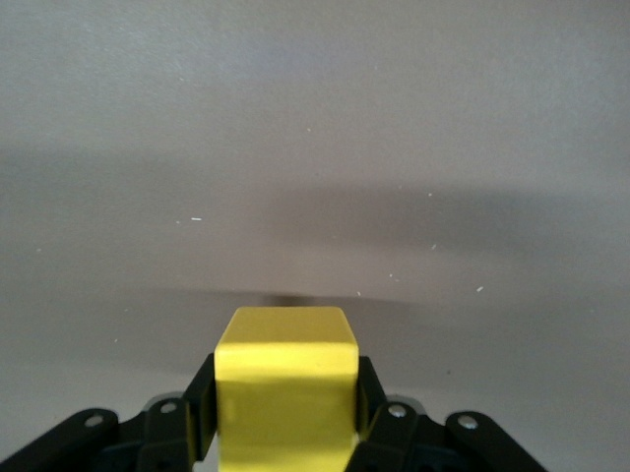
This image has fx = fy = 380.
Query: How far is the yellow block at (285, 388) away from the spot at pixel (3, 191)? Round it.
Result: 17 centimetres.
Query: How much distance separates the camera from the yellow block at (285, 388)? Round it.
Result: 13 centimetres.
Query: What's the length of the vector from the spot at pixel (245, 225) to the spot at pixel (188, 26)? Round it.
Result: 9 centimetres.
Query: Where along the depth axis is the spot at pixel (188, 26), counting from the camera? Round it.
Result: 16 centimetres.
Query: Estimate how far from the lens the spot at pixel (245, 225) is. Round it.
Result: 19 centimetres.
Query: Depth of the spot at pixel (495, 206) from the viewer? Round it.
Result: 18 centimetres.
